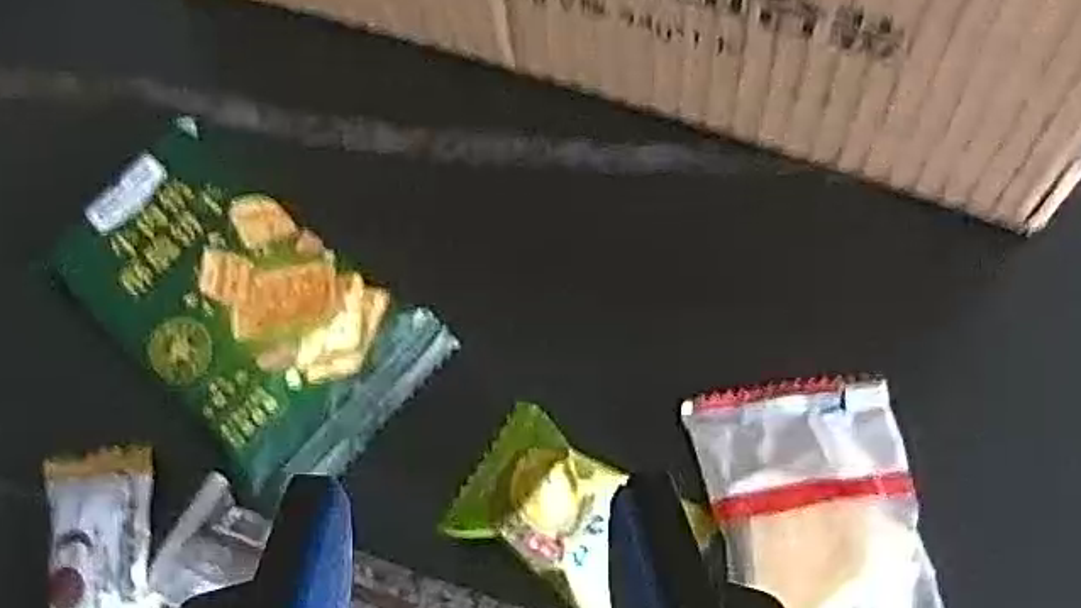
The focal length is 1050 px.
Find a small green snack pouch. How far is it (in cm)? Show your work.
Position in the image: (288, 353)
Edge pixels: (166, 386), (317, 236)
Apparent size = √((317 − 166)² + (386 − 236)²) = 213 px
Actual size ≈ 4.6 cm
Depth = focal length × actual size ÷ apparent size = 1050 × 4.6 ÷ 213 = 22.7 cm
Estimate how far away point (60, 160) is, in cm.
25.4
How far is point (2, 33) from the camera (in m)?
0.28
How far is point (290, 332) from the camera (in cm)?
21.3
